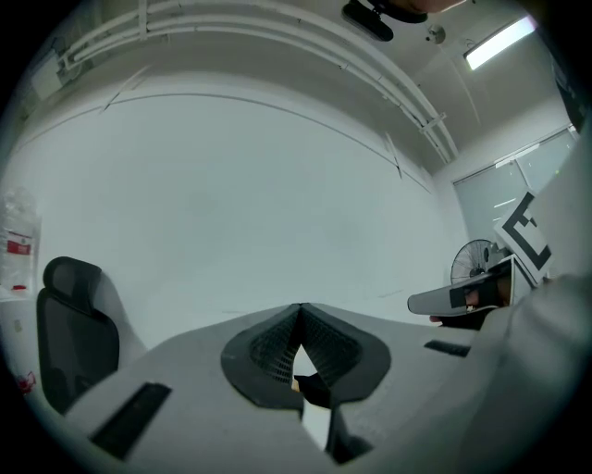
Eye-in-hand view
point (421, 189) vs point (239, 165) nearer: Point (239, 165).
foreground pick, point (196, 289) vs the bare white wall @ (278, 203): Point (196, 289).
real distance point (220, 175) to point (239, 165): 9.3 centimetres.
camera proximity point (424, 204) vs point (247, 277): Point (247, 277).
